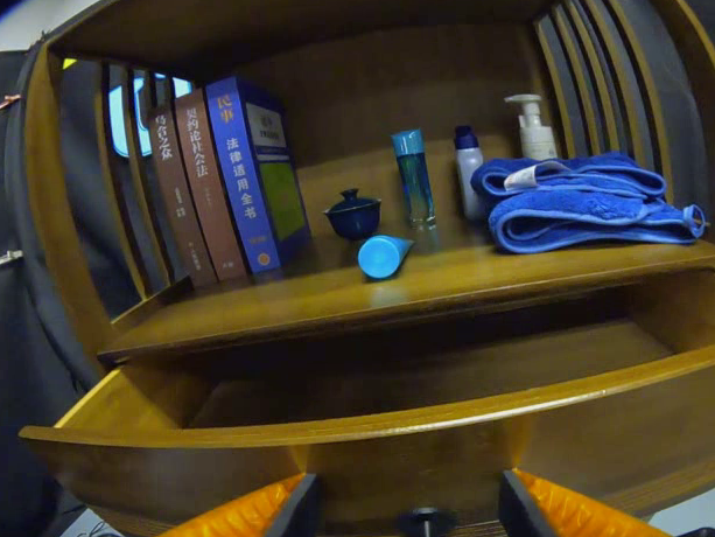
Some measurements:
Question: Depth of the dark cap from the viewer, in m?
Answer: approx. 0.439m

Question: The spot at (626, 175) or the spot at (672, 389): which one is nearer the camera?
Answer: the spot at (672, 389)

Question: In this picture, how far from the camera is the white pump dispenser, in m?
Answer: approx. 0.433m

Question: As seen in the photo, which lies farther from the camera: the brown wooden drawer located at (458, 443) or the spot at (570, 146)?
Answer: the spot at (570, 146)

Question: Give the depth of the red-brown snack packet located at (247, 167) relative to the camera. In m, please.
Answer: I don't see a red-brown snack packet.

